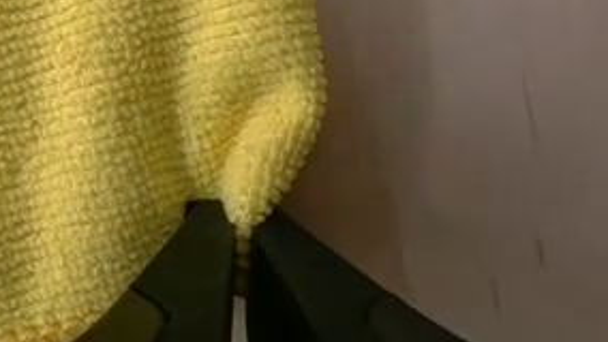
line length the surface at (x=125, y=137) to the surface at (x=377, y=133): 4.0 centimetres
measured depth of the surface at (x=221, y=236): 9.0 centimetres
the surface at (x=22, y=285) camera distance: 10.2 centimetres
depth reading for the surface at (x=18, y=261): 10.1 centimetres
